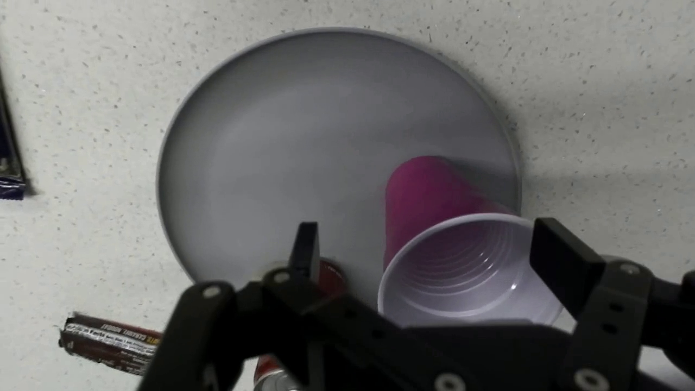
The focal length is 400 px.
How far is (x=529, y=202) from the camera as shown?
303 millimetres

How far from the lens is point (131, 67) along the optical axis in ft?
0.864

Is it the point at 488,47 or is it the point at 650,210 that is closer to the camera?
the point at 488,47

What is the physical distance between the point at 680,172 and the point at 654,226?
45mm

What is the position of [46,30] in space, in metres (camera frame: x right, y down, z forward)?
(-0.194, -0.106, 0.254)

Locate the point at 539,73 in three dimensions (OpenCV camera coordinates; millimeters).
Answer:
(124, -81, 261)

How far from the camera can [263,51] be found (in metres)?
0.258

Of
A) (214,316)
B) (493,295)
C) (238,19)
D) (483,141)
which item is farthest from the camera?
(483,141)

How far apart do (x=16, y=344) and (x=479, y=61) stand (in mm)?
474

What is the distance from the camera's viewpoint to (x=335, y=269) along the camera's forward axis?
0.331m

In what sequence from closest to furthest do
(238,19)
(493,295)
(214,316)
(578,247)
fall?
(214,316) < (578,247) < (493,295) < (238,19)

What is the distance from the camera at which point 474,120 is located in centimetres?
27.5

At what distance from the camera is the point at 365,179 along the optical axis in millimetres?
296

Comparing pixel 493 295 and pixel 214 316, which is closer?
pixel 214 316

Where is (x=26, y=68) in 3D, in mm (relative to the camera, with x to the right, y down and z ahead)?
(-215, -85, 265)

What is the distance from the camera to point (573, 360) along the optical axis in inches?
2.95

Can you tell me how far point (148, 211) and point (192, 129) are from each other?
0.266 ft

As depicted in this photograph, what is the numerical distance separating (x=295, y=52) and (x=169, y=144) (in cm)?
11.3

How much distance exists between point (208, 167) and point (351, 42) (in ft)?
0.448

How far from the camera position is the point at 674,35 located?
249 millimetres

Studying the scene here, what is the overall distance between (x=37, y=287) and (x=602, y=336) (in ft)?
1.379

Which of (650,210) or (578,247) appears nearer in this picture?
(578,247)

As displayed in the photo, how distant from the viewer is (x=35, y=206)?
311mm
